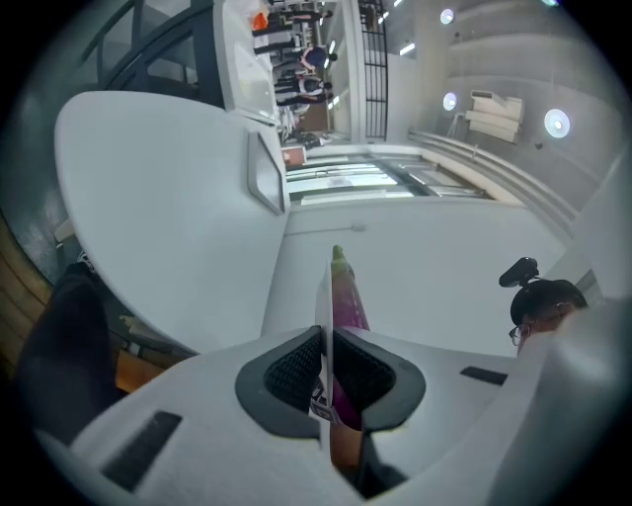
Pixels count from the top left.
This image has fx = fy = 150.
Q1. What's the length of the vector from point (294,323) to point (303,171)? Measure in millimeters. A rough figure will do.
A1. About 3116 mm, straight-line.

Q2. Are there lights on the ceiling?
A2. Yes, there are.

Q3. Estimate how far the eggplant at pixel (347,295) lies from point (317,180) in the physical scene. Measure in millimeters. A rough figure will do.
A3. About 2779 mm, straight-line.

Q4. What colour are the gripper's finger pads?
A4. Black.

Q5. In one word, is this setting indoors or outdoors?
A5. Indoors

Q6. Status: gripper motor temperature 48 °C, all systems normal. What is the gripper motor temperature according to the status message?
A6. The gripper motor temperature is 48 °C.

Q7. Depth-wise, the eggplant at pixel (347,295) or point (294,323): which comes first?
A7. the eggplant at pixel (347,295)

